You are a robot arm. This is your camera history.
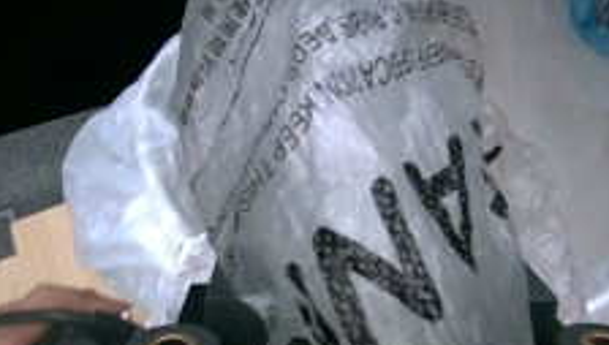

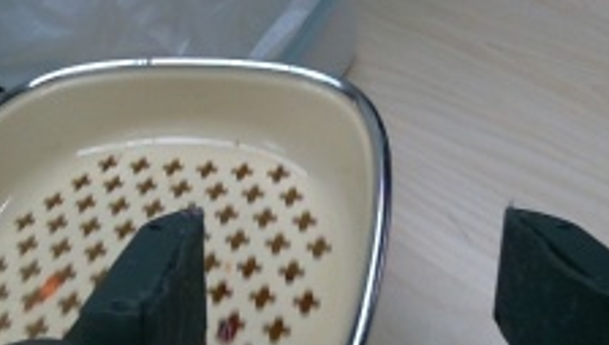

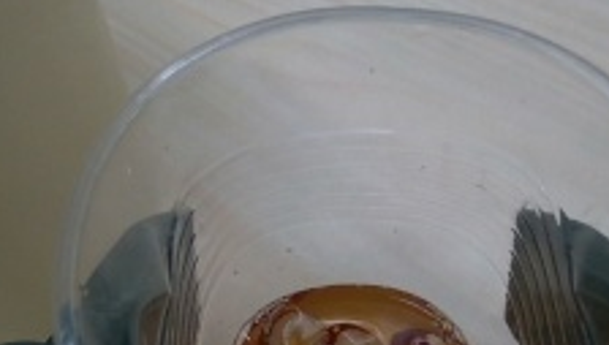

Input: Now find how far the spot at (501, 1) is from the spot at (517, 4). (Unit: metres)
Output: approximately 0.007 metres
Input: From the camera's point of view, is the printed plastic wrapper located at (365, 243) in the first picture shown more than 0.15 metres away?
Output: no
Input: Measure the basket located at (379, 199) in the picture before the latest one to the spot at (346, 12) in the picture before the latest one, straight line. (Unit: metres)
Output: approximately 0.244 metres
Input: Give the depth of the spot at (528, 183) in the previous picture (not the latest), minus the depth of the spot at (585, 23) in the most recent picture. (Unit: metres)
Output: 0.070 metres
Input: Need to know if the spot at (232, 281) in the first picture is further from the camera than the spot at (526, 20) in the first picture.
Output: no
